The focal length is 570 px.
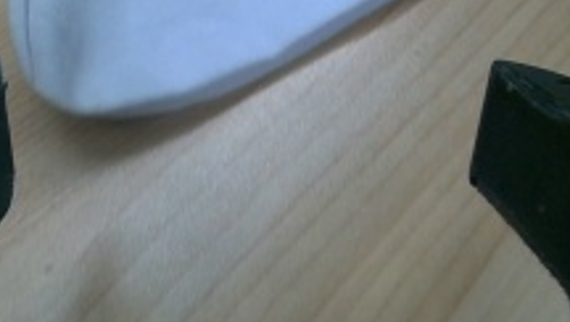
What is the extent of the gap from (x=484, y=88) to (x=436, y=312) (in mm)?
67

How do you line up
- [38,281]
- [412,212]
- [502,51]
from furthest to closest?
[502,51]
[412,212]
[38,281]

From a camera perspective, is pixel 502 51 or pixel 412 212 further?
pixel 502 51

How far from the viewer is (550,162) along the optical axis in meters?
0.090

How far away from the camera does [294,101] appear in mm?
164

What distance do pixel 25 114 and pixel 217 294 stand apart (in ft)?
0.234

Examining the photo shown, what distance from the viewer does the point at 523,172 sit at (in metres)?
0.096

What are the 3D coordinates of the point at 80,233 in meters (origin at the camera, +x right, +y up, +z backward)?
(-0.052, -0.018, -0.142)

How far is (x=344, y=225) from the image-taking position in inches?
6.07

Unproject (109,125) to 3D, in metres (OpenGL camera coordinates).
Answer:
(-0.049, 0.010, -0.153)

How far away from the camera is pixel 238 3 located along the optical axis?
0.163 m

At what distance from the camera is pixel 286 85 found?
0.543ft

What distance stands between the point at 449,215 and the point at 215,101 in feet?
0.228

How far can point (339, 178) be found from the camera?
0.158 metres

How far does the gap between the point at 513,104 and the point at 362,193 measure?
2.60 inches

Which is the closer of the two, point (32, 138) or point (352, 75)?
point (32, 138)

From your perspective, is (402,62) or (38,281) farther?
(402,62)

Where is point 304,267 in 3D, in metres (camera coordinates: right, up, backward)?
(0.004, -0.026, -0.149)

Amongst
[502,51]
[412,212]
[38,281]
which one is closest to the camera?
[38,281]

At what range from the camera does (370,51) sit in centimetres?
17.4

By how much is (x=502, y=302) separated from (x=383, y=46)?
0.249 ft

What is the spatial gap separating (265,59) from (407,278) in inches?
2.65

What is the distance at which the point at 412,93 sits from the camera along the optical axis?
0.171 meters
